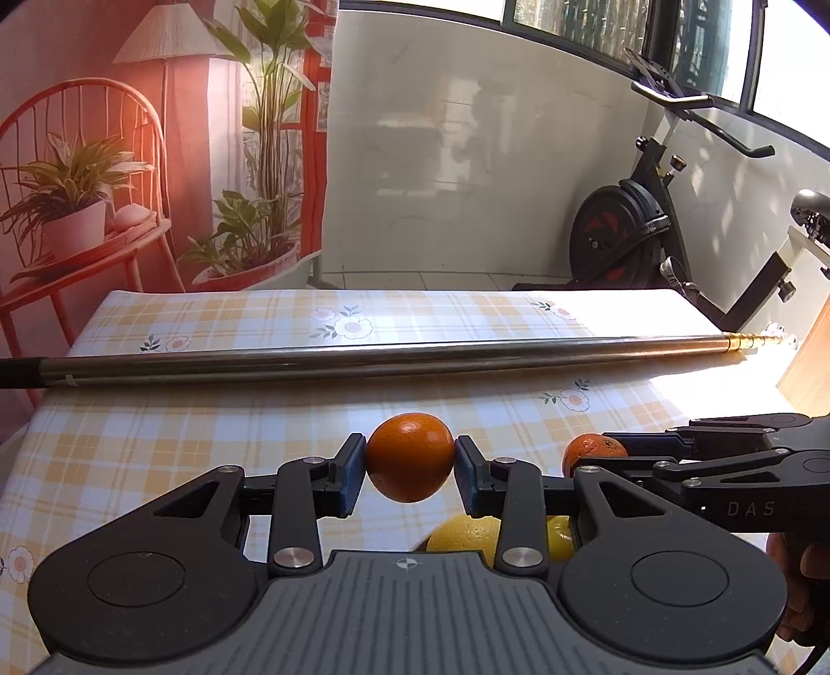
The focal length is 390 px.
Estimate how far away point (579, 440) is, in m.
0.19
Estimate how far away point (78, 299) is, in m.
0.55
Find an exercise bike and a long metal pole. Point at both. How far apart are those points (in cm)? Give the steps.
Exercise bike: pixel (626, 238), depth ~ 106.9 cm
Long metal pole: pixel (332, 362), depth ~ 31.1 cm
Gap across the image ~ 85.2 cm
Depth gap = 106.9 - 31.1 = 75.8 cm
Total distance = sqrt(gap across the image**2 + depth gap**2) = sqrt(85.2**2 + 75.8**2) = 114.0 cm
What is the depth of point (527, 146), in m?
1.26
